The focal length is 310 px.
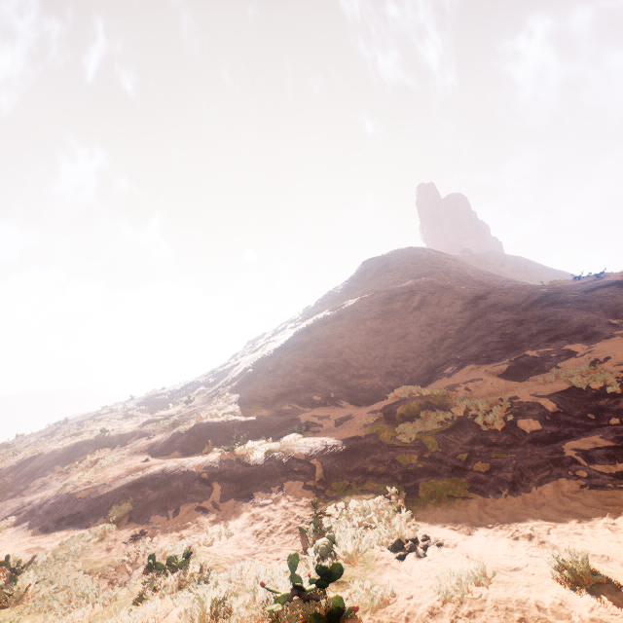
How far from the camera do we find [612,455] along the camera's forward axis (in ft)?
19.7

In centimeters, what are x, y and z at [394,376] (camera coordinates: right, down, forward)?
(426, 331, 1595)

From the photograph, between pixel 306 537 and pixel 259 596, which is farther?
pixel 306 537

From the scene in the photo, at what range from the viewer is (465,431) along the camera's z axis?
8.01 meters

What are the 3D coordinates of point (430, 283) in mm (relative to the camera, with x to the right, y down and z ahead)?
(7776, -1809, 20312)

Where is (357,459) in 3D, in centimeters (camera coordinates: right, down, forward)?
(123, 395, 828)

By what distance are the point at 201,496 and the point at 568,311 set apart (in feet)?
50.0

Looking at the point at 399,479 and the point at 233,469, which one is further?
the point at 233,469

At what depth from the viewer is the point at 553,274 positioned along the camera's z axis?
6069 cm

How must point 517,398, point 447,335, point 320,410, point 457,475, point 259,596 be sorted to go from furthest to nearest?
point 447,335 → point 320,410 → point 517,398 → point 457,475 → point 259,596

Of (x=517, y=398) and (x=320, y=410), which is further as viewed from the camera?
(x=320, y=410)

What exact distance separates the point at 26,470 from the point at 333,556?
2145 centimetres

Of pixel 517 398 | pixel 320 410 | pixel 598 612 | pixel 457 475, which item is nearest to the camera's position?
pixel 598 612

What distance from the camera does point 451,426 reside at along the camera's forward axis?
8.38 meters

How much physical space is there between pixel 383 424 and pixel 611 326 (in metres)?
9.12

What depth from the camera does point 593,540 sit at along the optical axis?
4.37 m

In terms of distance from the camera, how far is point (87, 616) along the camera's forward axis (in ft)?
15.3

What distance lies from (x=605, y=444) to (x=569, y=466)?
3.22ft

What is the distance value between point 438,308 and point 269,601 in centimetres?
1645

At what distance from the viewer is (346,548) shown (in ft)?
17.0

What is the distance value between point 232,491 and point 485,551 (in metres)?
6.37

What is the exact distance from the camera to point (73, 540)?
27.5 ft

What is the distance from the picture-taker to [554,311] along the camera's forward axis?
13180mm
